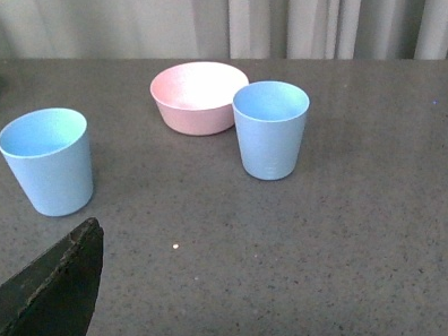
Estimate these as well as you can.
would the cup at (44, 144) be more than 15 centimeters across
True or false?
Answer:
False
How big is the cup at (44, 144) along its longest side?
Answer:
Tip to tip, the cup at (44, 144) measures about 10.2 centimeters.
